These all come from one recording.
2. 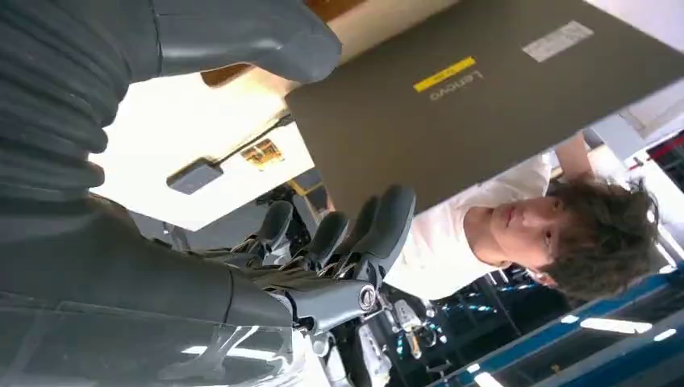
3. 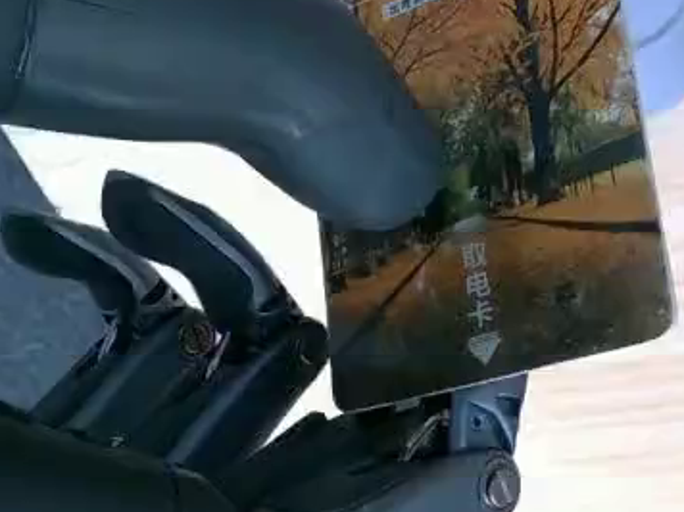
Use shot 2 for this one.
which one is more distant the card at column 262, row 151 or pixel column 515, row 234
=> Pixel column 515, row 234.
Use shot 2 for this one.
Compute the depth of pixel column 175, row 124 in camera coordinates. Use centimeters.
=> I'd say 43.0 cm.
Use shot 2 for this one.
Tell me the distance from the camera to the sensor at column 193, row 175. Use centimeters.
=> The sensor at column 193, row 175 sits about 51.8 cm away.
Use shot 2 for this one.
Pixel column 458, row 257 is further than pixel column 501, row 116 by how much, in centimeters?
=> Pixel column 458, row 257 sits 45.5 cm further back.
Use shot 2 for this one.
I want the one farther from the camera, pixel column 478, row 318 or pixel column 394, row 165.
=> I'd go with pixel column 478, row 318.
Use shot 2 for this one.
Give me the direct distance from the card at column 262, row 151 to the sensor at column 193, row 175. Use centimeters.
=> About 11.3 cm, straight-line.
